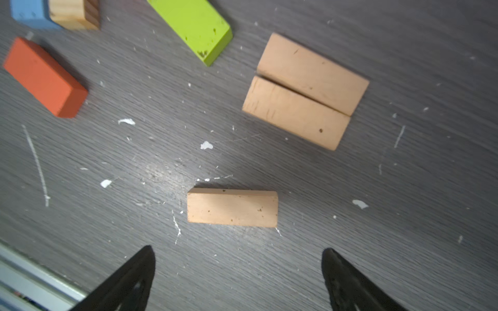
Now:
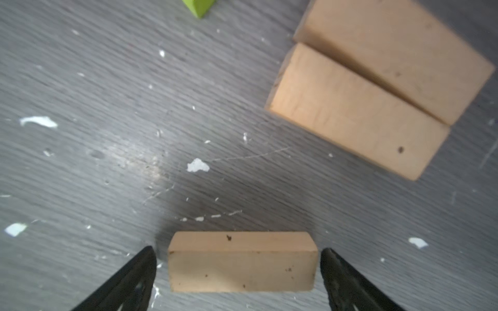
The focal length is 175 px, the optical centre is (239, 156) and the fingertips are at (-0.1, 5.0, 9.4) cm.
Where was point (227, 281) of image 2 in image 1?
[221, 216]
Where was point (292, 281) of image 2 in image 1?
[262, 219]
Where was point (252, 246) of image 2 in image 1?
[236, 193]
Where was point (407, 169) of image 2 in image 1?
[328, 142]
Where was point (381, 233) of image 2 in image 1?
[330, 195]
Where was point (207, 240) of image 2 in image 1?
[210, 191]
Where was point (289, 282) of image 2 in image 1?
[260, 219]
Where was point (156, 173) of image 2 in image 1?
[183, 150]
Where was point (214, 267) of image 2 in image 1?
[213, 205]
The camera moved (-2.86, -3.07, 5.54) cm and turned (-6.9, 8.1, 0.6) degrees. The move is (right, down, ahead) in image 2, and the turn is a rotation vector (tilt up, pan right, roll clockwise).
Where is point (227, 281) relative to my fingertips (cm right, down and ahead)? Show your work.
Same point in image 1: (221, 216)
Lens distortion: small
Corrected for the turn = (221, 216) rotated by (6.9, -8.1, -0.6) degrees = (197, 195)
Parallax in y = 195 - 281 = -86 px
Pixels from centre = 195 - 156 = 39 px
Depth = (focal length × move down - pixels from centre × move ahead) / parallax = (175 × (-3.07) - 39 × 5.54) / (-86) = (-537.25 - 216.06) / (-86) = -753.31 / (-86) = 8.8 cm
Right of the camera ≈ -0.6 cm
Down from the camera ≈ 5.9 cm
Offset = (right, down, depth) - fingertips = (-0.6, 5.9, 8.8) - (-0.1, 5.0, 9.4) = (-0.5, 0.9, -0.6) cm
Between the fingers? yes
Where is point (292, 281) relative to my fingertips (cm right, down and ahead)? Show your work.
Same point in image 1: (262, 219)
Lens distortion: small
Corrected for the turn = (262, 219) rotated by (6.9, -8.1, -0.6) degrees = (237, 196)
Parallax in y = 196 - 281 = -85 px
Pixels from centre = 196 - 156 = 40 px
Depth = (focal length × move down - pixels from centre × move ahead) / parallax = (175 × (-3.07) - 40 × 5.54) / (-85) = (-537.25 - 221.6) / (-85) = -758.85 / (-85) = 8.9 cm
Right of the camera ≈ 2.7 cm
Down from the camera ≈ 6.0 cm
Offset = (right, down, depth) - fingertips = (2.7, 6.0, 8.9) - (-0.1, 5.0, 9.4) = (2.8, 1.0, -0.5) cm
Between the fingers? maybe
